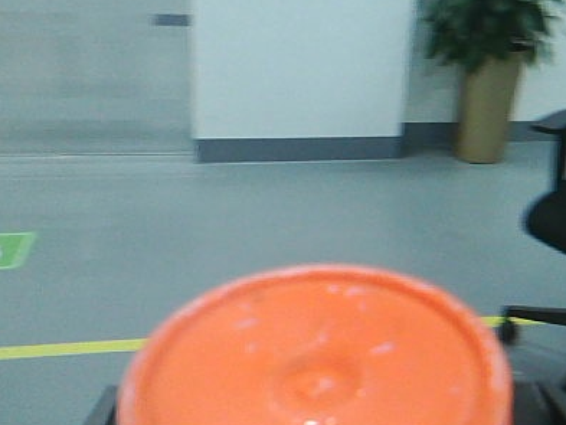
How far is point <209, 202> from me, looking through this camera?
Answer:
About 9.3 ft.
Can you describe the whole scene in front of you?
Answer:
A round, shiny orange object fills the bottom of the view, very close to the camera and slightly blurred. Behind it is a grey floor with a yellow line and a green marking, and part of a black chair is at the right edge. At the back are a white wall with a dark grey base and a leafy plant in a tall tan pot.
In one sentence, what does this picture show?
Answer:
It shows a round orange object close to the camera in an indoor space with a grey floor, a white wall, a potted plant and part of a black chair.
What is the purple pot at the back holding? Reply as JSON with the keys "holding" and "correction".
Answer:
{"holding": "a leafy green plant", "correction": "the pot is tan, not purple"}
As seen in the photo, which lies farther from the camera: the point at <317, 378> or point <418, 30>?
Answer:
Point <418, 30>.
Checking: how far is point <265, 81> from point <271, 346>?
Answer:
About 10.3 ft.
How far is point <271, 346> from me, looking through this camera?
Answer:
About 0.3 ft.
